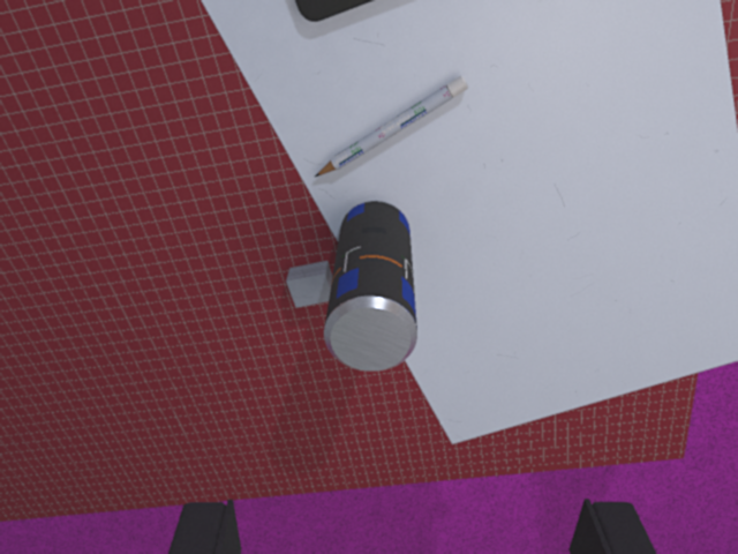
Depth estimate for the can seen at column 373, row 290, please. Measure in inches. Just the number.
12.2
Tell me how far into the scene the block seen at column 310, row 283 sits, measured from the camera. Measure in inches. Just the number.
17.0
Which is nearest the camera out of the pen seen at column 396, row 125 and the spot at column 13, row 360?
pen seen at column 396, row 125
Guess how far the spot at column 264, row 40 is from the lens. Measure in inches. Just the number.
14.1
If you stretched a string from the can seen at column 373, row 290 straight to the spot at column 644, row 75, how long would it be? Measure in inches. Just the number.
9.0
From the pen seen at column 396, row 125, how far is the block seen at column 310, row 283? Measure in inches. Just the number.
5.4
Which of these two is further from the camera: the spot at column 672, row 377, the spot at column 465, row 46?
spot at column 672, row 377
